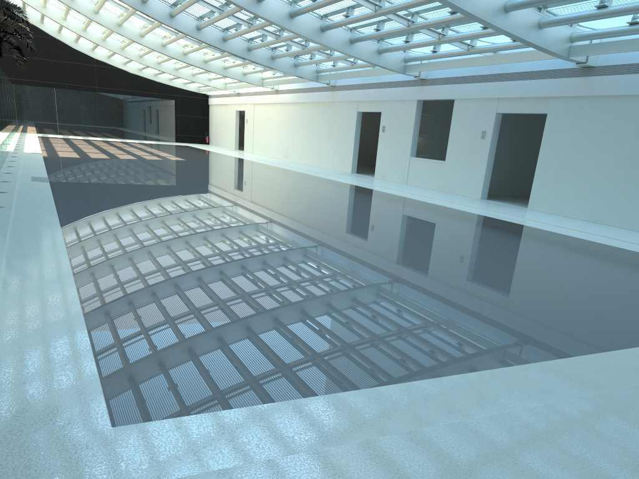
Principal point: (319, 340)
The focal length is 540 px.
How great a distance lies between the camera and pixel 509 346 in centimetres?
427

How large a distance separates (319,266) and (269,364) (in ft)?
9.71

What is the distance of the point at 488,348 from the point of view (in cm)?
418

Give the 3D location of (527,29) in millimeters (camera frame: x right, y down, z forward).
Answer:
(4129, -6174, 10793)

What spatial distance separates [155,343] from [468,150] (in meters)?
14.0

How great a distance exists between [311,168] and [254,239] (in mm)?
16231

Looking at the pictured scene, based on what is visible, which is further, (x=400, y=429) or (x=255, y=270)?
(x=255, y=270)

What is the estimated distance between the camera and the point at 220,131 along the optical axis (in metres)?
36.0

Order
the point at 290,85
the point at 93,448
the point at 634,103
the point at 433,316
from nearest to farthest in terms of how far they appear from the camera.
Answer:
the point at 93,448 < the point at 433,316 < the point at 634,103 < the point at 290,85

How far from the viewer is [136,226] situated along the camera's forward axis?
774cm

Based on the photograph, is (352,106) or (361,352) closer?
(361,352)

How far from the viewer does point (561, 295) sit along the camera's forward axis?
5.94 metres

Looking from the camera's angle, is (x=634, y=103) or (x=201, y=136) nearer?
(x=634, y=103)

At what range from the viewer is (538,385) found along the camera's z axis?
11.7 ft

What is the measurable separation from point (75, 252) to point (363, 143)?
24732 mm

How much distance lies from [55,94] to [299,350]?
3575 centimetres

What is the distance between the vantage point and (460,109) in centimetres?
1565

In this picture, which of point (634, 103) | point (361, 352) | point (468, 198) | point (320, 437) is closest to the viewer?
point (320, 437)

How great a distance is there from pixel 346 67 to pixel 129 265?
1659cm

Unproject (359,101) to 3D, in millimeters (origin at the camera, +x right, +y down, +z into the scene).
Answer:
(1511, -8987, 20418)

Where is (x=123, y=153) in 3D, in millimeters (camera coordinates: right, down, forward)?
(-8277, -7941, 23019)

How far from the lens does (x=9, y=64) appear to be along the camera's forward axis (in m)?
32.0

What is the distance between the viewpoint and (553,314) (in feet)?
17.1
